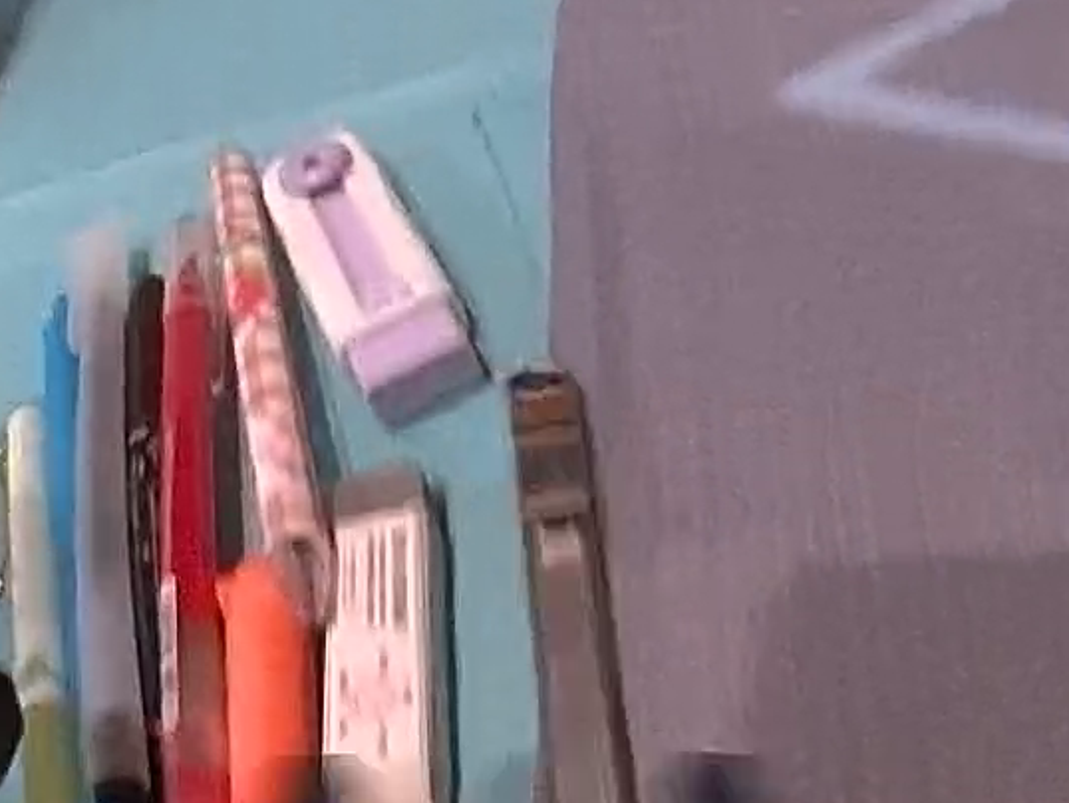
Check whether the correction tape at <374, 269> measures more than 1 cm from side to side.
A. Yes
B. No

A. Yes

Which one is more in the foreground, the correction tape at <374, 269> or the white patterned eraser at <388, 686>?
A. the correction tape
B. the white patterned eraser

B. the white patterned eraser

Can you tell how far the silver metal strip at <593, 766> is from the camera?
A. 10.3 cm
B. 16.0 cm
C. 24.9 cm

B. 16.0 cm

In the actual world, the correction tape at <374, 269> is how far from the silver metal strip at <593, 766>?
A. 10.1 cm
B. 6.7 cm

A. 10.1 cm

